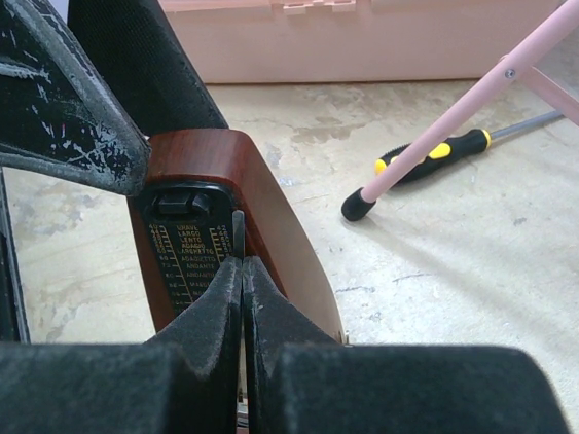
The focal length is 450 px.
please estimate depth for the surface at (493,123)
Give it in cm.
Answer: 43.3 cm
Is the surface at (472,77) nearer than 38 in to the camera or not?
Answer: yes
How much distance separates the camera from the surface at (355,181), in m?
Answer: 0.402 m
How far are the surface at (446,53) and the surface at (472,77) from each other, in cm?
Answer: 4.2 cm
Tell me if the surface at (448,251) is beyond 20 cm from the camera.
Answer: yes
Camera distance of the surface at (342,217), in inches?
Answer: 14.8 in
